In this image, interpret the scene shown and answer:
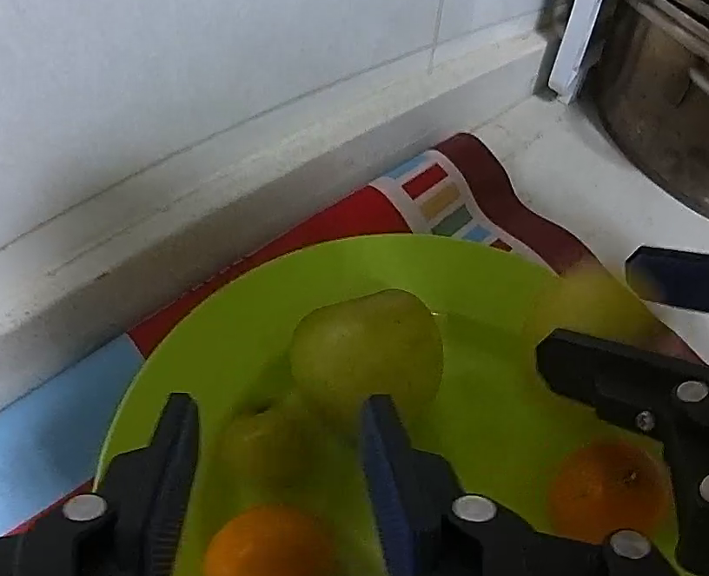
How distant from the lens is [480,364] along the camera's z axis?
0.205m

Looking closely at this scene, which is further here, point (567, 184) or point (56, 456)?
point (567, 184)

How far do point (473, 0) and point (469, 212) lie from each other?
0.396 ft

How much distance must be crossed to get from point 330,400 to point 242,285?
65 millimetres

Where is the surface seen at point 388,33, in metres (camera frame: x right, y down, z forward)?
(0.019, -0.116, 0.226)

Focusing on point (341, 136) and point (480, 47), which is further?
point (480, 47)

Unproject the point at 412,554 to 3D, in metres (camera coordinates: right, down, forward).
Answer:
(0.010, 0.041, 0.075)

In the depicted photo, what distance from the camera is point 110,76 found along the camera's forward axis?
0.139 m

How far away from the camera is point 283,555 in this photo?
128 mm

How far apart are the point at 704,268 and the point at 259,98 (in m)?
0.168

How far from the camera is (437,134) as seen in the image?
11.10 inches

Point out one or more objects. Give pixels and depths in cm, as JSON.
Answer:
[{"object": "lime-green plate", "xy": [486, 283], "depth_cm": 21.8}, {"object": "striped mat", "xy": [451, 188], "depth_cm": 25.4}, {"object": "small green fruit", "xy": [264, 448], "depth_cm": 15.4}]

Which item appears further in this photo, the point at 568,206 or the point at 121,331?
the point at 568,206

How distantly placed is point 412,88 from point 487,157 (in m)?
0.053

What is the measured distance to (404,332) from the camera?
0.529ft

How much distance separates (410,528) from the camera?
0.077 meters

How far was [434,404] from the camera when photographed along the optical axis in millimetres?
193

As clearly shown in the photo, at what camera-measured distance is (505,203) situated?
0.268 metres
